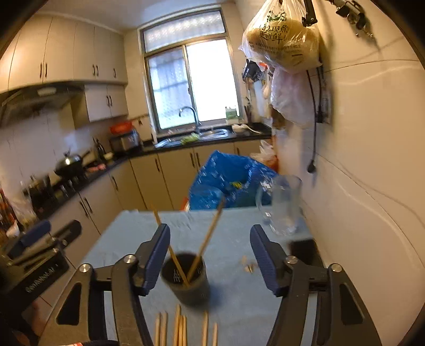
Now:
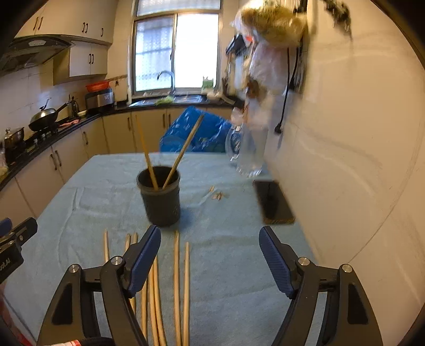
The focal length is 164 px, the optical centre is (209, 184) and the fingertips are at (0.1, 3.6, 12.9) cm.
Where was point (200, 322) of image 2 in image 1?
out of view
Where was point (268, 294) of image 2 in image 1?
out of view
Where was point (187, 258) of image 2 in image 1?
[215, 338]
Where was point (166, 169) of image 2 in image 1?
[190, 256]
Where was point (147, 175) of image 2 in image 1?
[171, 266]
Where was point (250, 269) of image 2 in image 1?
out of view
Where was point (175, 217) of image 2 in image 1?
[204, 298]
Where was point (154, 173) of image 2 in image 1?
[179, 261]
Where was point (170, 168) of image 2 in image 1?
[195, 255]
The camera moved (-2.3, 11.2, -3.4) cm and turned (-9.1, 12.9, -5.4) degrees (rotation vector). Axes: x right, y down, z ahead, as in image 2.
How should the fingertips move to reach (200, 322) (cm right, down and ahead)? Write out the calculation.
Same point in image 1: out of view, so can't triangulate
Depth by eye ≈ 16.9 cm
Right of the camera ≈ -1.3 cm
Down from the camera ≈ 19.6 cm
Offset = (right, down, depth) - fingertips = (-1.3, 19.6, 16.9) - (0.1, 3.6, 12.9) = (-1.4, 16.0, 4.0) cm
Would the fingertips close on that exact spot? no
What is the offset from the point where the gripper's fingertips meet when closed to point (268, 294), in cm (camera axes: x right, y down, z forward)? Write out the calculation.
Same point in image 1: out of view, so can't triangulate
Depth by eye ≈ 20.7 cm
Right of the camera ≈ 9.5 cm
Down from the camera ≈ 17.7 cm
Offset = (right, down, depth) - fingertips = (9.5, 17.7, 20.7) - (0.1, 3.6, 12.9) = (9.4, 14.1, 7.8) cm
Would the fingertips close on that exact spot? no
